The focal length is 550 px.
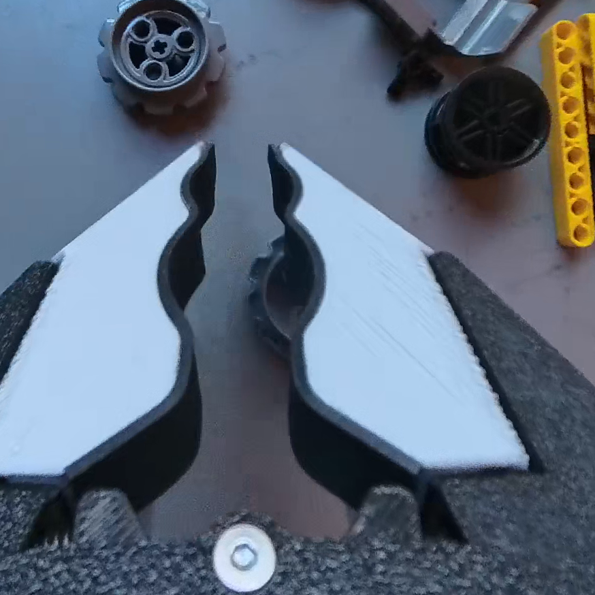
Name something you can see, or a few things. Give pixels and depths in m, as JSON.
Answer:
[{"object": "small grey toothed plastic wheel", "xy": [271, 303], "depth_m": 0.164}]

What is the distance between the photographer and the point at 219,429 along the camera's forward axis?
178 mm

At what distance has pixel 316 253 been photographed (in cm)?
9.8

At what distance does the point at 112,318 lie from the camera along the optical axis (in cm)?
8.3

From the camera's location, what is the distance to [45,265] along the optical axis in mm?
91

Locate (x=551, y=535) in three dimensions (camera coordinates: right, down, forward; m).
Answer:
(0.026, 0.023, 0.065)

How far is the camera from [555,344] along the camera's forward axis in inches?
7.31

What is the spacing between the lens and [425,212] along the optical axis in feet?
0.59

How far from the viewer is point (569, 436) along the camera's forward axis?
7.4 cm

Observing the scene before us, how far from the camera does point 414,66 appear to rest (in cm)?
16.9

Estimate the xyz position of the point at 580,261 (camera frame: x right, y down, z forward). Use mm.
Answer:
(89, -15, 184)
